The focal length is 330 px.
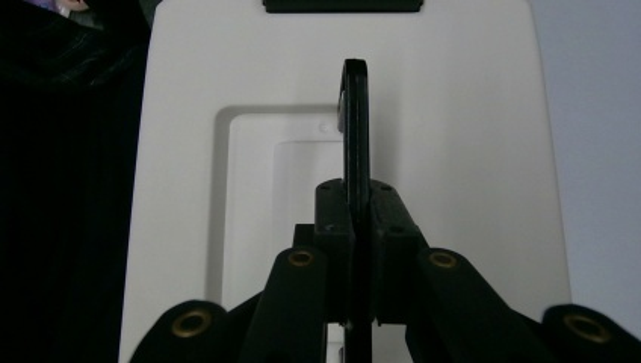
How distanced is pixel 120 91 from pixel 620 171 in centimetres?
50.3

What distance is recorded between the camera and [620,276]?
0.256 m

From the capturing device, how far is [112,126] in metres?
0.371

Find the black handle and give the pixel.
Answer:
(356, 114)

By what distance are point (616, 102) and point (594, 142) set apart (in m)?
0.042

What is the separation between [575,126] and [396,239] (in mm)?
295

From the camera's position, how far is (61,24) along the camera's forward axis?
0.358 m

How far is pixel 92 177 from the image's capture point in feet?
1.176

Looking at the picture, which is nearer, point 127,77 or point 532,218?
point 532,218

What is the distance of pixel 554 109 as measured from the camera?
283 mm

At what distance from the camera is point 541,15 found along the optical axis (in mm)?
299

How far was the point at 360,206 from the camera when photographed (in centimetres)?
9.0

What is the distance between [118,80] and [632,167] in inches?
20.39

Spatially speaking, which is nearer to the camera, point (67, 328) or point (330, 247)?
point (330, 247)

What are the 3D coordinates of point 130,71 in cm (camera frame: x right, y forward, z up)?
(-22.2, 38.3, 13.0)

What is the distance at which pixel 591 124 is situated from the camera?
278 millimetres

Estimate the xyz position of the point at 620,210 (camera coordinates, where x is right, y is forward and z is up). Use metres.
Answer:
(0.245, 0.264, -0.023)

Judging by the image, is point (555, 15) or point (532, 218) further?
point (555, 15)
